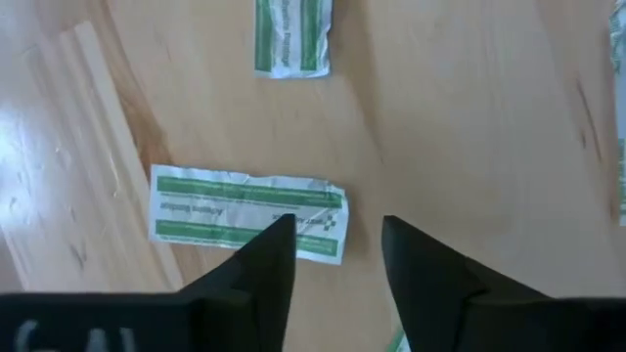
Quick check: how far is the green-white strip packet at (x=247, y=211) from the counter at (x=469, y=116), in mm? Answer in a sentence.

The real-world distance between the green-white strip packet at (x=247, y=211) and the counter at (x=469, y=116) is approximately 109 millimeters.

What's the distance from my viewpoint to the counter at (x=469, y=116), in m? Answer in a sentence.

The counter at (x=469, y=116) appears at a camera distance of 0.14 meters.

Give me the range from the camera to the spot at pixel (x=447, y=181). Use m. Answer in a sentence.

Relative to the camera, the spot at pixel (x=447, y=181) sits at a depth of 0.14 meters.

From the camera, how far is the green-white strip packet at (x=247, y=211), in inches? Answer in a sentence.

The green-white strip packet at (x=247, y=211) lies at roughly 6 inches from the camera.

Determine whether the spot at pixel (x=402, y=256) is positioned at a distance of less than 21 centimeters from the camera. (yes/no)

Yes.

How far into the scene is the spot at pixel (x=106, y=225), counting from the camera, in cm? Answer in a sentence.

The camera is separated from the spot at pixel (x=106, y=225) by 16 centimeters.

